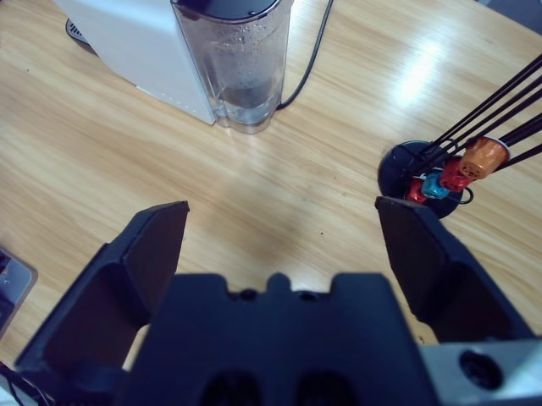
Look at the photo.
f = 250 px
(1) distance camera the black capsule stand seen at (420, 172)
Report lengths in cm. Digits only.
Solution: 29.7
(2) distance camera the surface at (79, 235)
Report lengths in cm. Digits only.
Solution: 31.1
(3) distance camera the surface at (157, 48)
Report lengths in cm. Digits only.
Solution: 23.6
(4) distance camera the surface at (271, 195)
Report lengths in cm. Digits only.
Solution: 32.9
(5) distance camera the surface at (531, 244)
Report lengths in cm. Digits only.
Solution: 32.5
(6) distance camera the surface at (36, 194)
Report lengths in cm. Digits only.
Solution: 32.0
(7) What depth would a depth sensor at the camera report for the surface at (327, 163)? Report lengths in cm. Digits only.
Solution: 34.0
